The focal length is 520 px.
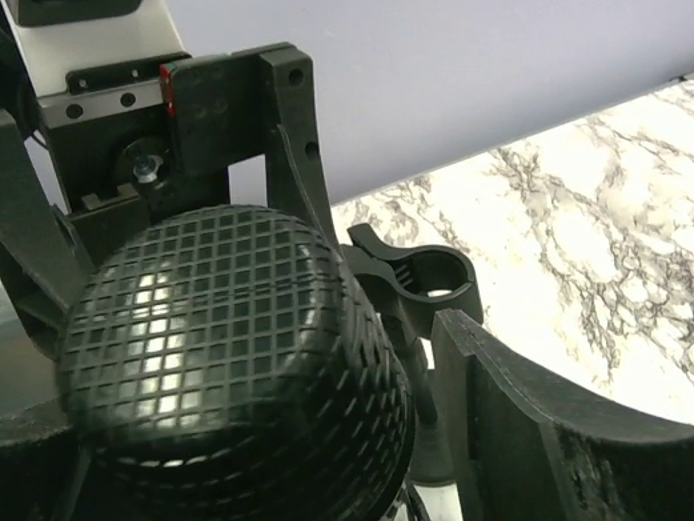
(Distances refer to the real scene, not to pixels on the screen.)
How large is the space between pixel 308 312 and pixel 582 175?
0.662m

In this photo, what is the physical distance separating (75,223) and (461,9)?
577 mm

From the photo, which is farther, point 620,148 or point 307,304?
point 620,148

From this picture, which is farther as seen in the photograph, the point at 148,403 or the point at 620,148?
the point at 620,148

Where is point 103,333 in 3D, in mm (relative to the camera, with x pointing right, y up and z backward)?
(-36, -11, -79)

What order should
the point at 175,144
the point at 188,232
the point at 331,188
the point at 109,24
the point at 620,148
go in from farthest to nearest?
the point at 331,188 > the point at 620,148 > the point at 175,144 > the point at 109,24 > the point at 188,232

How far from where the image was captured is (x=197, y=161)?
228mm

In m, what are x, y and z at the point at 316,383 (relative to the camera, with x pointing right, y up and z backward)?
(-0.004, -0.017, -0.072)

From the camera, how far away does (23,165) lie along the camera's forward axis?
0.172m

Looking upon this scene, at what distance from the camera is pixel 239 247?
0.086 metres

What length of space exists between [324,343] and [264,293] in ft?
0.040

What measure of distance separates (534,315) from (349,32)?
391 millimetres

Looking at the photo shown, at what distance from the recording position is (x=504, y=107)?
0.744m

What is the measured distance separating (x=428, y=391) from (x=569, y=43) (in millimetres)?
537

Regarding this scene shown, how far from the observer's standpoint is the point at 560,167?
2.206 ft

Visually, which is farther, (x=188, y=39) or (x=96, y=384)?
(x=188, y=39)

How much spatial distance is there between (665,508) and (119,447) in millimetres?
63

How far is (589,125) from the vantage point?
0.713 m

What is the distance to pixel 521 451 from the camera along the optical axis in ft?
0.216

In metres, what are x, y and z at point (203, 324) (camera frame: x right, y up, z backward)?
(-0.021, -0.009, -0.077)

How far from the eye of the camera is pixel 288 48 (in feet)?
0.742

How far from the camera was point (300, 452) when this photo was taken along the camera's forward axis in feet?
0.241

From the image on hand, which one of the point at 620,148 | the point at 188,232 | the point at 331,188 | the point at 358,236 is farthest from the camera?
the point at 331,188
